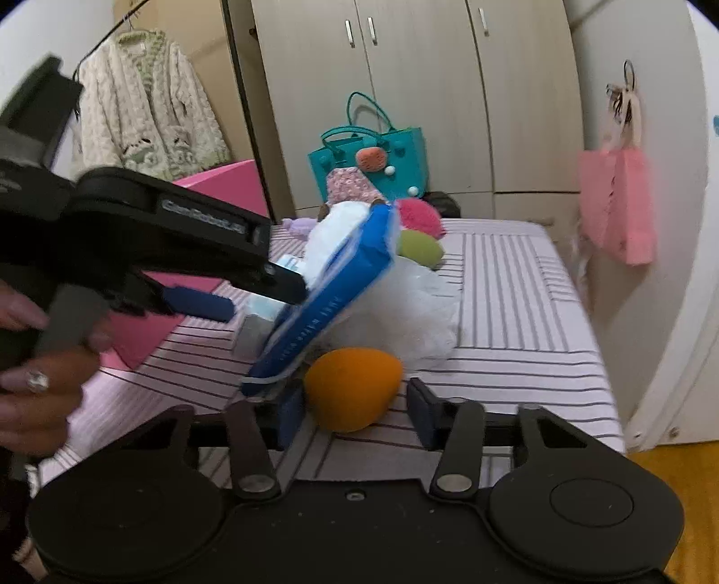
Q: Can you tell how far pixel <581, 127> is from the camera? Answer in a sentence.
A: I'd say 30.6 inches.
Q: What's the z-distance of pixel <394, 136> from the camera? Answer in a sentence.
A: It's about 30.9 inches away.
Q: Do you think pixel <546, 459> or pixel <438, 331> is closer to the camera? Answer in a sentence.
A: Pixel <546, 459> is in front.
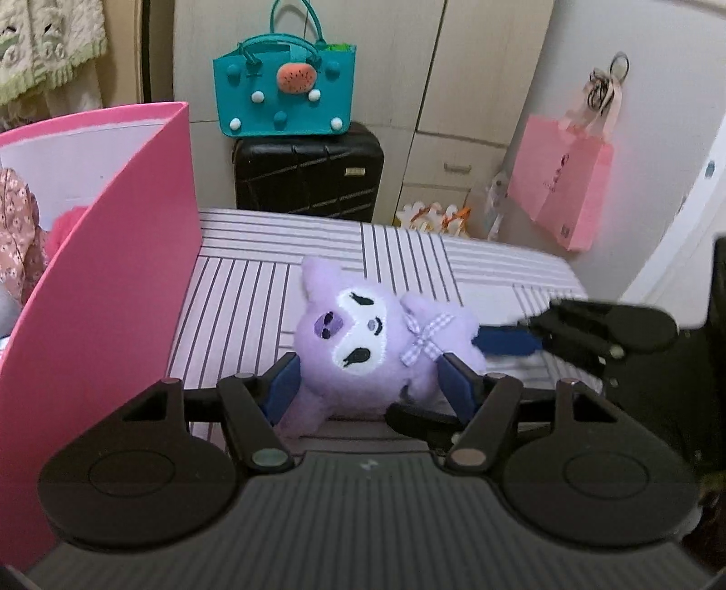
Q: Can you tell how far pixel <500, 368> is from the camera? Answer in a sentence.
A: I'd say 7.9 inches.
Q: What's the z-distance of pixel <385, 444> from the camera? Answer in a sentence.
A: It's about 6.1 inches away.
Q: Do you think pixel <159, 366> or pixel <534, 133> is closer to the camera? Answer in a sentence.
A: Pixel <159, 366> is in front.
